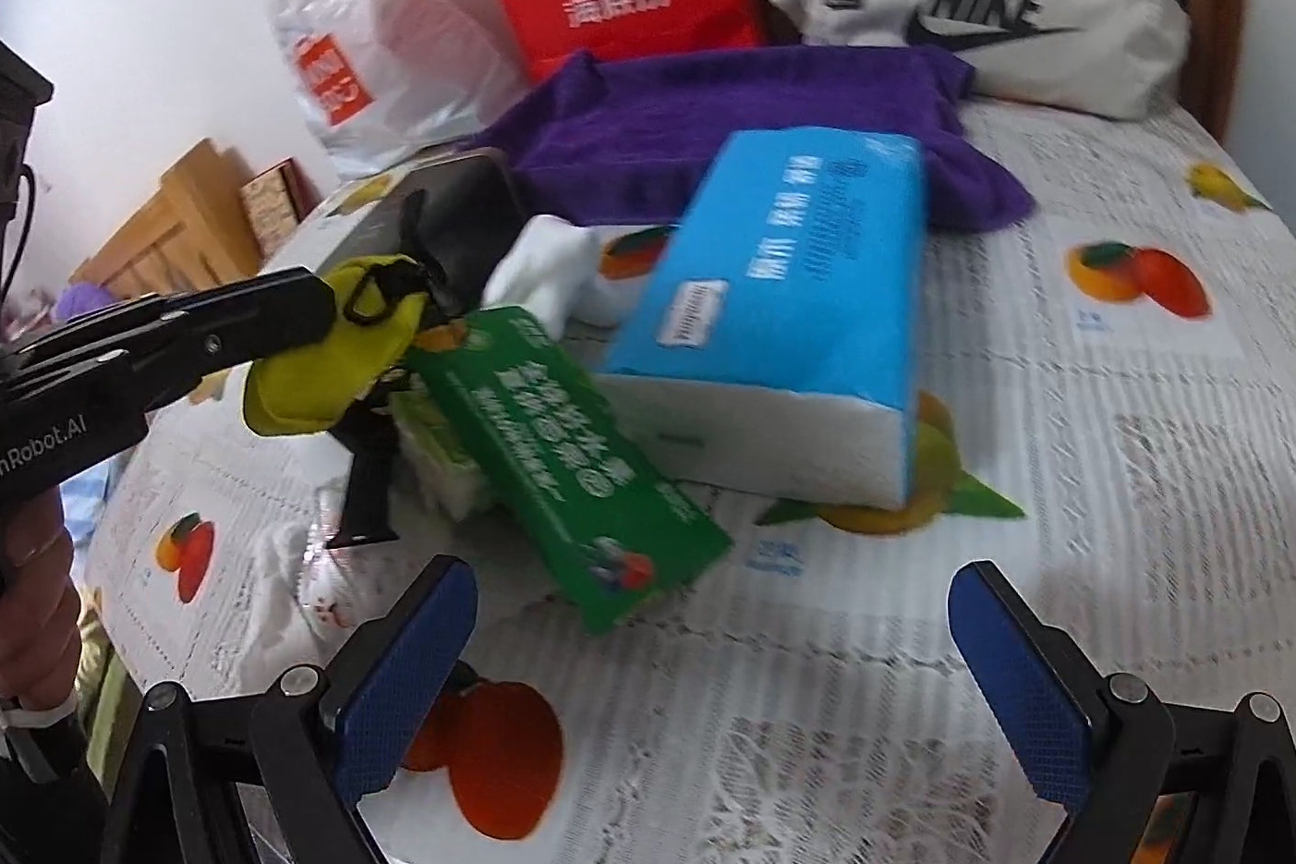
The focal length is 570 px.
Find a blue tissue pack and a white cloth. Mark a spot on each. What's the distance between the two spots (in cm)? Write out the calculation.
Blue tissue pack: pixel (758, 366), depth ≈ 15.1 cm
White cloth: pixel (549, 265), depth ≈ 23.3 cm
Offset across the image ≈ 9.6 cm
Depth offset = 23.3 - 15.1 = 8.2 cm
Total distance = √(offset across the image² + depth offset²) = √(9.6² + 8.2²) = 12.6 cm
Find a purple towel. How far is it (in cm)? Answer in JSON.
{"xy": [620, 140], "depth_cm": 38.7}
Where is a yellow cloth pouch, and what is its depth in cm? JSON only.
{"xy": [302, 391], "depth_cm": 13.2}
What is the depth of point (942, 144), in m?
0.25
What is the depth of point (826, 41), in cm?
38.6
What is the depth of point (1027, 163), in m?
0.29
